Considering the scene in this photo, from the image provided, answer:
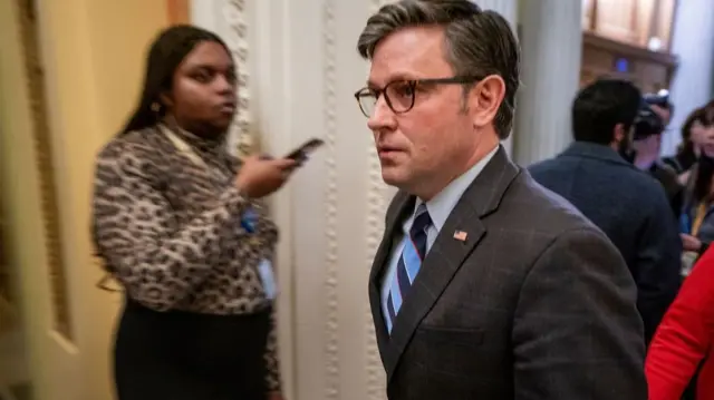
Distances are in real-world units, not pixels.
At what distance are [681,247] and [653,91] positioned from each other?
128 inches

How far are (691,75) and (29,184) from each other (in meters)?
4.70

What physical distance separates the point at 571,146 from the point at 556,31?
1021 millimetres

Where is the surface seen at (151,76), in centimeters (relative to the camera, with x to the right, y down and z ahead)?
(-42, -25, 129)

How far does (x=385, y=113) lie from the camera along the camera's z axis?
0.86m

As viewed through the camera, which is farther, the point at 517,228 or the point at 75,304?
the point at 75,304

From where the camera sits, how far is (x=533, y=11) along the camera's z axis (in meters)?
2.64

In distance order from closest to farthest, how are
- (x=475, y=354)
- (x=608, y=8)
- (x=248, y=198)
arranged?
(x=475, y=354), (x=248, y=198), (x=608, y=8)

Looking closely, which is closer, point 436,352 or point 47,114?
point 436,352

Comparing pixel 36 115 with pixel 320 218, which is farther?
pixel 36 115

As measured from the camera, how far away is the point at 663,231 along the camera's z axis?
173 centimetres

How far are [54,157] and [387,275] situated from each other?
140 centimetres

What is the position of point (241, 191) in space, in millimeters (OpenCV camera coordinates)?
(-221, -17, 1214)

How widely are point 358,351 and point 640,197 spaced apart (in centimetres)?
87

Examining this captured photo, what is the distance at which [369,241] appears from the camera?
167 cm

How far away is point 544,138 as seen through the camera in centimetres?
273

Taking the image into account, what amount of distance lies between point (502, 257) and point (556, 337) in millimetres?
111

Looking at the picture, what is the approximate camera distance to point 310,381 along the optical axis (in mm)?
1725

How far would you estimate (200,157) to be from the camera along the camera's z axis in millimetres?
1291

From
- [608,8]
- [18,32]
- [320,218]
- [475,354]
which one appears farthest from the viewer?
[608,8]

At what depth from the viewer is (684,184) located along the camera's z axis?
2.38m

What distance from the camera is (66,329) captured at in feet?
6.98

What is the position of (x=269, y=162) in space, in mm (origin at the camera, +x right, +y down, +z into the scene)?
(-174, -75, 1257)
